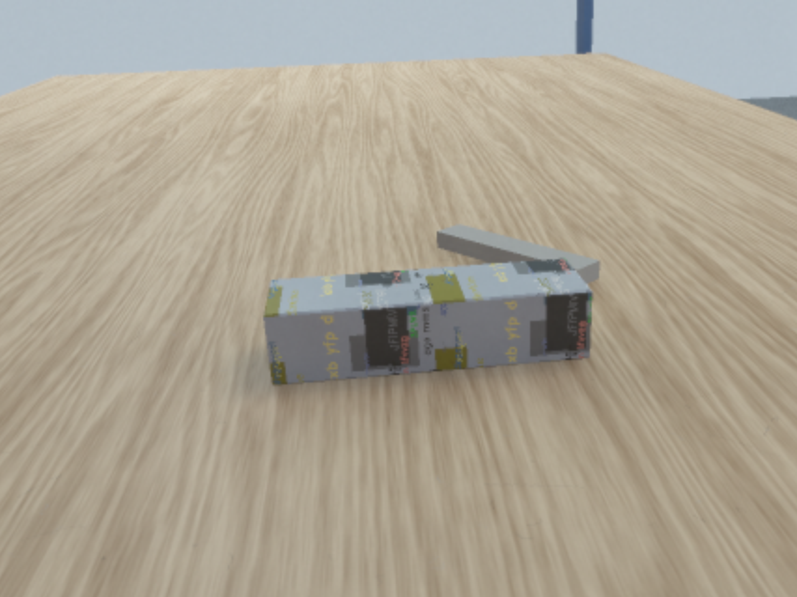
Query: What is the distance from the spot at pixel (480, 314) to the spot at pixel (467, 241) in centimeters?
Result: 13 cm
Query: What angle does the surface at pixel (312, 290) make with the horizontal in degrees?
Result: 0°
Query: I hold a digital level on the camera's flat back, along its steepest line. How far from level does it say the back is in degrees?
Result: 69°
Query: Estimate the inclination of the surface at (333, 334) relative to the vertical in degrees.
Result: 0°
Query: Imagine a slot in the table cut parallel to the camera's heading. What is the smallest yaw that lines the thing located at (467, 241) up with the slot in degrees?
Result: 40°
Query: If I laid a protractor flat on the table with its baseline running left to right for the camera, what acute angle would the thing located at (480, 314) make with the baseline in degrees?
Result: 4°
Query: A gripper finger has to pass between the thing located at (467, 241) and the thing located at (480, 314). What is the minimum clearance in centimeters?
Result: 4 cm
